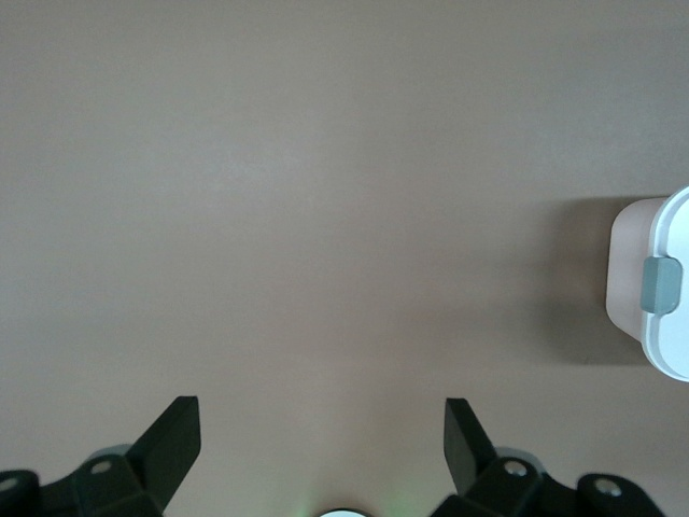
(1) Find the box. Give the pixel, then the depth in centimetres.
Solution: 657,285, 47.1 centimeters
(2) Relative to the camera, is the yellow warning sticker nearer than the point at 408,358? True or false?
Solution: yellow warning sticker not visible
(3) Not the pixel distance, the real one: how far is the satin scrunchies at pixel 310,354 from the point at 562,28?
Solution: not found
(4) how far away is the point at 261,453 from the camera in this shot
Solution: around 70.3 centimeters
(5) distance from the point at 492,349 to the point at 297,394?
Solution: around 32.1 centimeters
